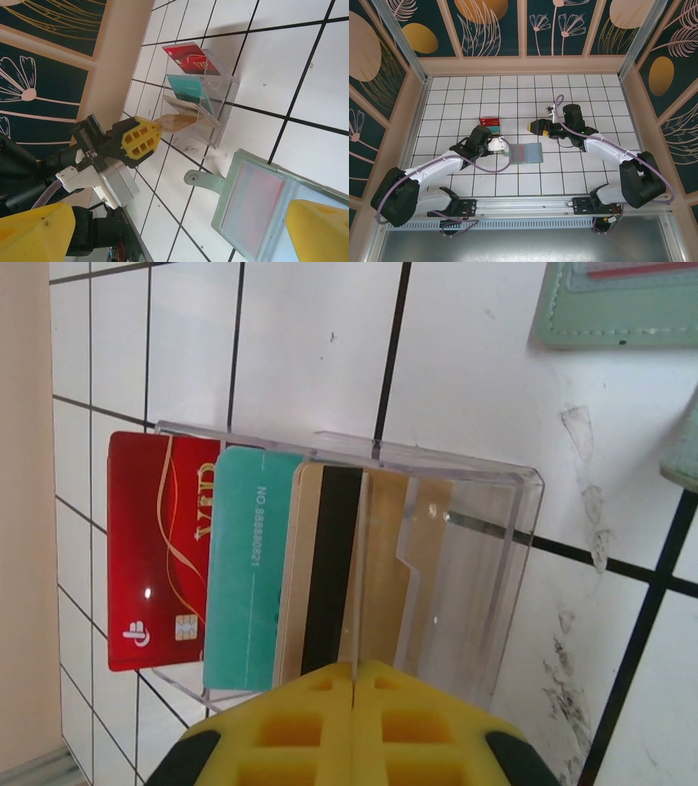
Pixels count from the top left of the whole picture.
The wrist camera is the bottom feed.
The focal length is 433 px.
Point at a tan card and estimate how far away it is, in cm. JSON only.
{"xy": [317, 567], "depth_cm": 12.5}
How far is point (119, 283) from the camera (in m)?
0.298
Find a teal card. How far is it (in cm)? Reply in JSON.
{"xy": [250, 567], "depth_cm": 14.1}
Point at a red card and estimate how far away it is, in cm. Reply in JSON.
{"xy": [154, 557], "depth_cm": 15.7}
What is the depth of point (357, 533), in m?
0.123
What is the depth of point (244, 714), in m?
0.069
